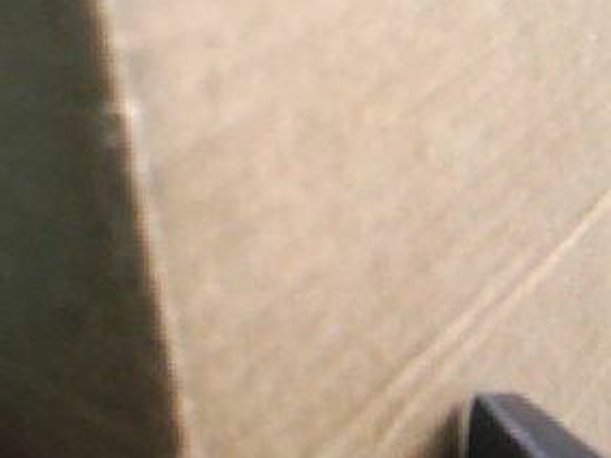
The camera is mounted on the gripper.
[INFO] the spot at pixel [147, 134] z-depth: 77 millimetres.
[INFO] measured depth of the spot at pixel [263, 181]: 89 millimetres.
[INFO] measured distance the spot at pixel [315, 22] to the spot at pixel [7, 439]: 53 millimetres.
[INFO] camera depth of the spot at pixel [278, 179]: 91 millimetres.
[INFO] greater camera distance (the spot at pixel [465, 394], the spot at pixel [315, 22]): The spot at pixel [465, 394].
